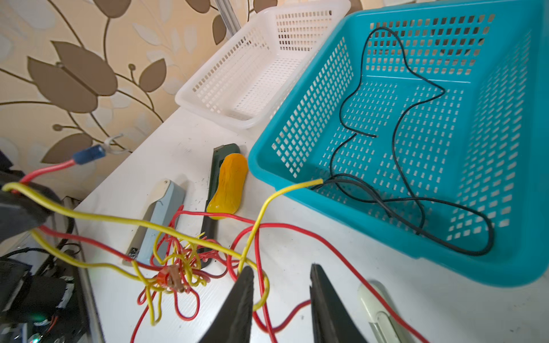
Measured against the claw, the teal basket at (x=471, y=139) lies right.
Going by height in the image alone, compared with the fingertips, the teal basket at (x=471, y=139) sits higher.
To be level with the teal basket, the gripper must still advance 7 in.
